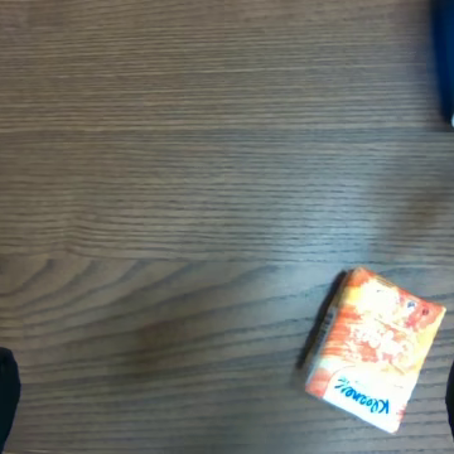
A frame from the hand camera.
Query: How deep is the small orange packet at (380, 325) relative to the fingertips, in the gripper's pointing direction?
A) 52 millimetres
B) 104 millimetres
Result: B
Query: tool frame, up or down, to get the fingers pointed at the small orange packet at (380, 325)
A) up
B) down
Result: B
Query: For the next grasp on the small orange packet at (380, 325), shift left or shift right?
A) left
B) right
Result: B
